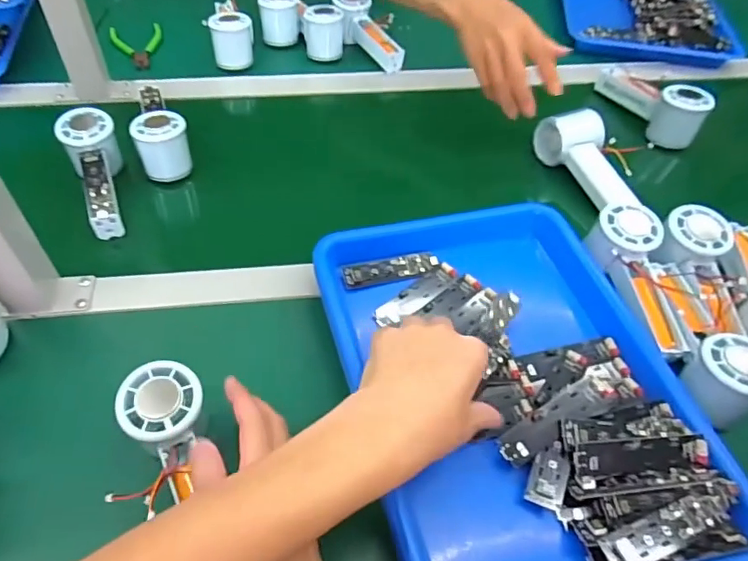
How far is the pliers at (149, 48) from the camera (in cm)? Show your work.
Opposite edges: (109, 38), (163, 38)
True size across the view ≈ 7.8 cm
Size in pixels = 163 - 109 = 54 px
Focal length ≈ 510 px
Distance = focal length * true size / size in pixels = 510 * 7.8 / 54 = 73.7 cm
